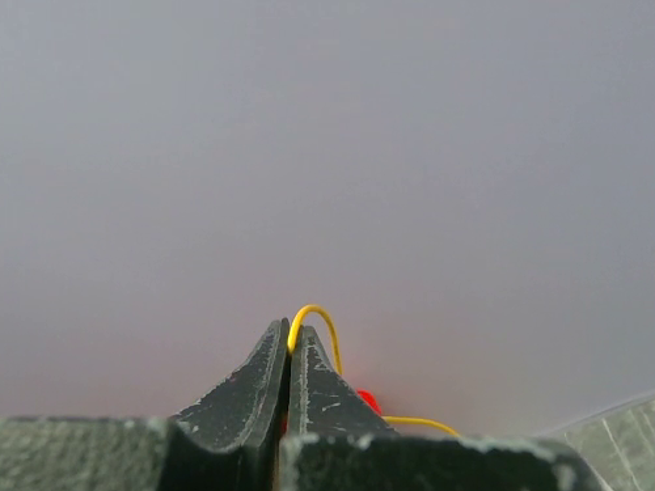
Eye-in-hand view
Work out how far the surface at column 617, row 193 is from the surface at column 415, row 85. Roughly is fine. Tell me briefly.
Around 31 centimetres.
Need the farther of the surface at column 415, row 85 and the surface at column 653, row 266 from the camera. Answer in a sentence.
That's the surface at column 653, row 266.
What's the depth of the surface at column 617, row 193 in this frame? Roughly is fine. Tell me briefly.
Depth: 65 centimetres.
